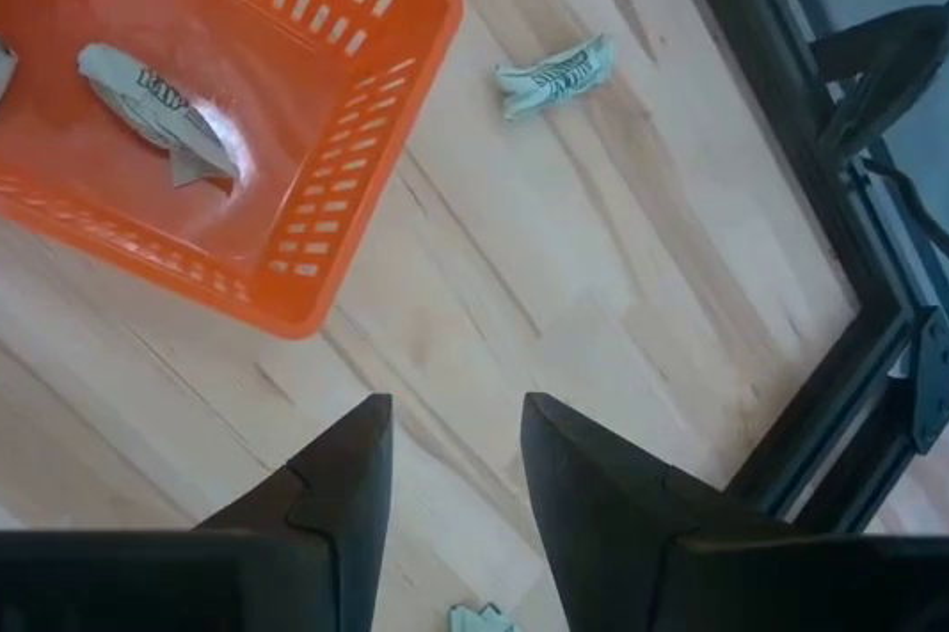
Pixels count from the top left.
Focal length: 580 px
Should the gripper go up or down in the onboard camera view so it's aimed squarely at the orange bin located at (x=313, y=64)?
up
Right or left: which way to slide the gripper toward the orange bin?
left
